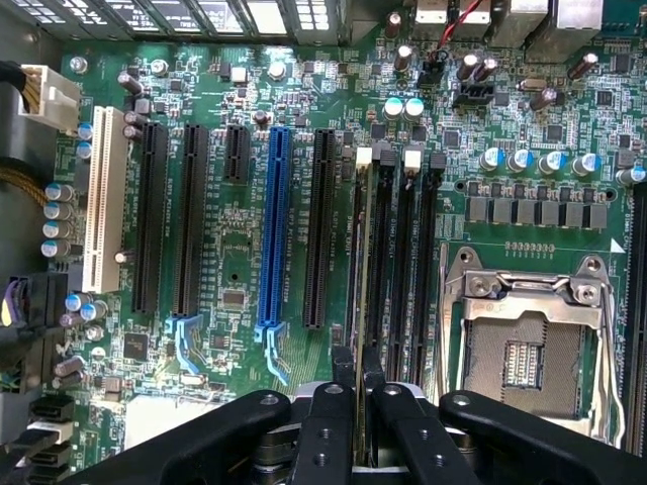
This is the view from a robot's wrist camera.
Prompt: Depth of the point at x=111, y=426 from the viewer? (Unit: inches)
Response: The camera sees the point at x=111, y=426 at a depth of 7.7 in.

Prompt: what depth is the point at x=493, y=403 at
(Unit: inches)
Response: The point at x=493, y=403 lies at roughly 4.0 in from the camera.

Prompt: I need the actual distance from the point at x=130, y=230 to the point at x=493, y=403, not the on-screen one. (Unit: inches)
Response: The point at x=493, y=403 lies at a distance from the point at x=130, y=230 of about 6.8 in.

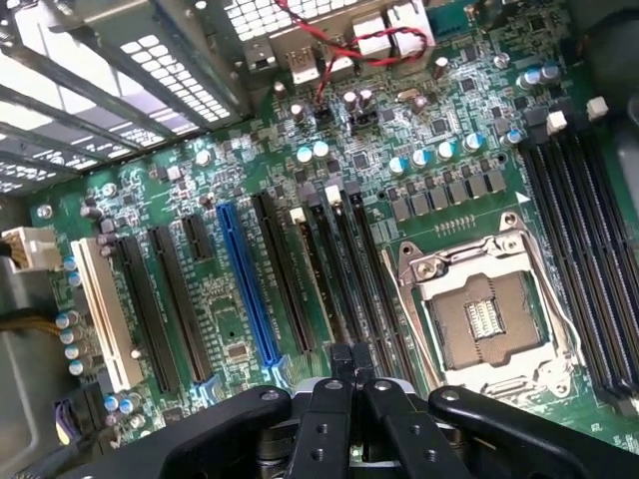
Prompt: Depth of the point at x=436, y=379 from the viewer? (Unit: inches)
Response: The camera sees the point at x=436, y=379 at a depth of 8.2 in.

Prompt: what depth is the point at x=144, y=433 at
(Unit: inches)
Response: The point at x=144, y=433 lies at roughly 8.9 in from the camera.

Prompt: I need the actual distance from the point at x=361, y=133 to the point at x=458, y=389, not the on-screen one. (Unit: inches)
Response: The point at x=458, y=389 lies at a distance from the point at x=361, y=133 of about 5.8 in.

